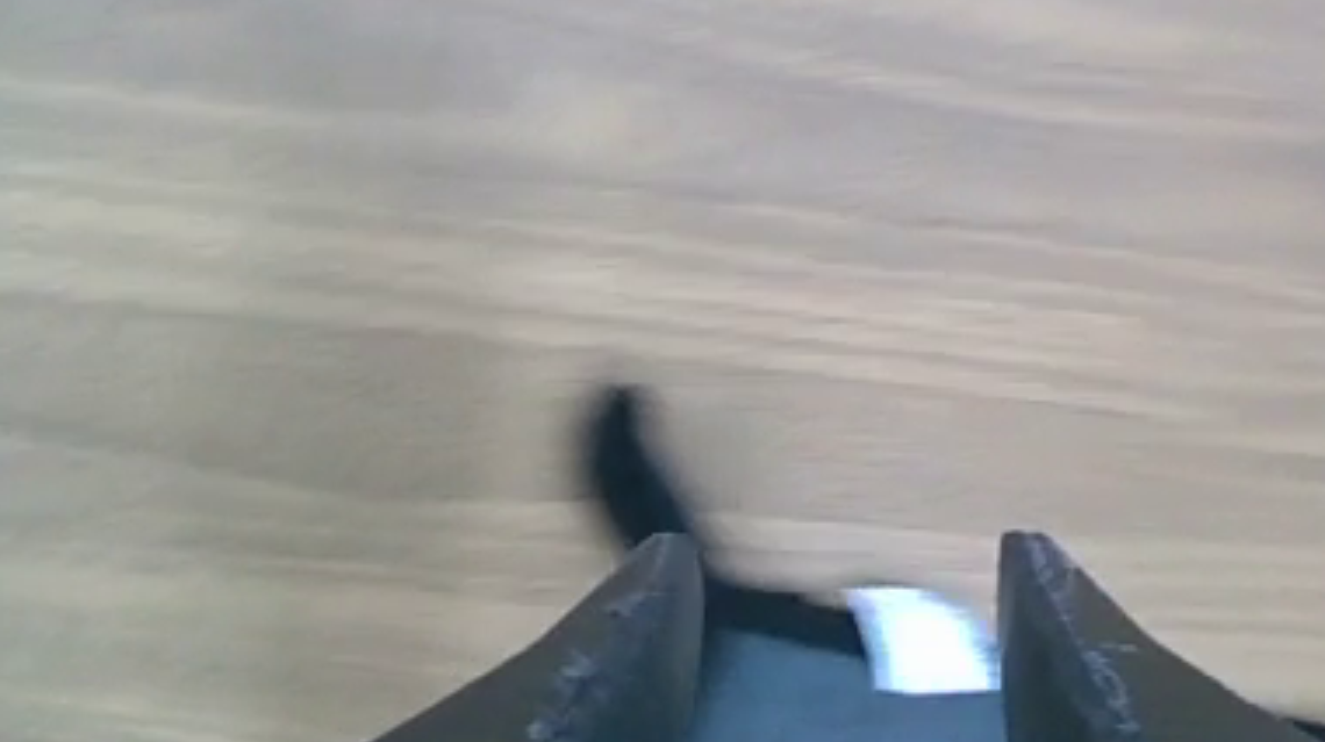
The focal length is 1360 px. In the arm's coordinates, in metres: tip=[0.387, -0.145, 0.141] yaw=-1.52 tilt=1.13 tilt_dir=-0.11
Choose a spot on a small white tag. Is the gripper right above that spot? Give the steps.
Small white tag: at (925, 646)
Spot straight below the gripper: (643, 613)
Gap right in the image: about 0.059 m
Gap up in the image: about -0.006 m
Image right, in the arm's axes = (cos(yaw), sin(yaw)) = (cos(-1.52), sin(-1.52)) = (0.051, -0.999)
Image up, in the arm's axes = (-sin(yaw), cos(yaw)) = (0.999, 0.051)
Move = gap right * image right + gap up * image up = 0.059 * (0.051, -0.999) + (-0.006) * (0.999, 0.051) = (-0.003, -0.059) m
Target = tip + move = (0.387, -0.145) + (-0.003, -0.059) = (0.384, -0.204) m
Length of the move = sqrt((-0.003)^2 + (-0.059)^2) = 0.059 m
Lined up (within 0.02 m)? 0.059 >= 0.02, so no
